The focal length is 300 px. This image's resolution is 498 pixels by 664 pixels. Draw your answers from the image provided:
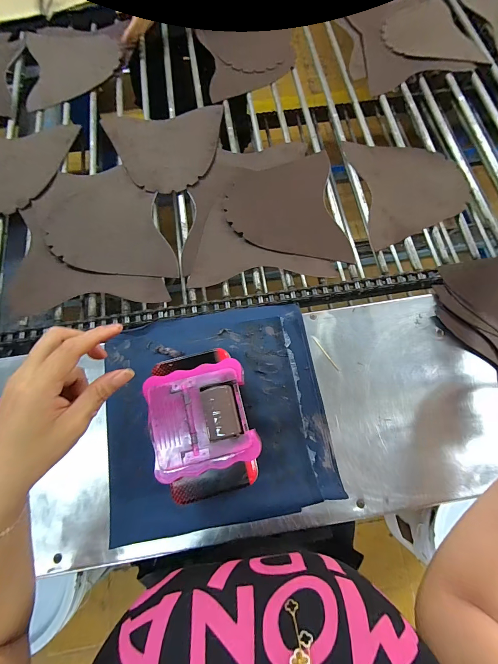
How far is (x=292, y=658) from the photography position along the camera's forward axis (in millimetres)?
185

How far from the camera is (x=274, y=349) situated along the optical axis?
1.514 ft

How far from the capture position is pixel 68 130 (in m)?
0.644

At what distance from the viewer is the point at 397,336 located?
18.63 inches

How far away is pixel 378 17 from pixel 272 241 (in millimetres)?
695

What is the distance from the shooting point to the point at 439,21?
723 mm

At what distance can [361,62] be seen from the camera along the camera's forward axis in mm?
675

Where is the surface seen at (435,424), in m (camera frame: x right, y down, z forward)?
(0.271, 0.134, 0.432)

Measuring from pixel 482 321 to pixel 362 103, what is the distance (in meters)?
0.537

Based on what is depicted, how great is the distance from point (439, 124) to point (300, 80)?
1.046 ft

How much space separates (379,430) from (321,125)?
2.036 ft

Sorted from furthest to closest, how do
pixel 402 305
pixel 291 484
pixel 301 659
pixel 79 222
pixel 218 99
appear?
pixel 218 99, pixel 79 222, pixel 402 305, pixel 291 484, pixel 301 659

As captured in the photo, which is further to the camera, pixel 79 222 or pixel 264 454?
pixel 79 222

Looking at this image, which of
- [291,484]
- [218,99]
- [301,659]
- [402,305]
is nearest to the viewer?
[301,659]

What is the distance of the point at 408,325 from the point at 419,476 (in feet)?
0.729

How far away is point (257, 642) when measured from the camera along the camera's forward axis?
0.198 m

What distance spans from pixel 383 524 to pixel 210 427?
1093mm

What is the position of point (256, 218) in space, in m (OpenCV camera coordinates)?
(0.015, -0.212, 0.554)

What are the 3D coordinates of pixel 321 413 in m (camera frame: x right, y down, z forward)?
(0.107, 0.119, 0.435)

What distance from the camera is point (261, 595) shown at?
0.748ft

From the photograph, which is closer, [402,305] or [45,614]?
[402,305]

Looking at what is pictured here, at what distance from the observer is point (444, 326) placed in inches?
18.72

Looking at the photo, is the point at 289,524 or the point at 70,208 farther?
the point at 70,208
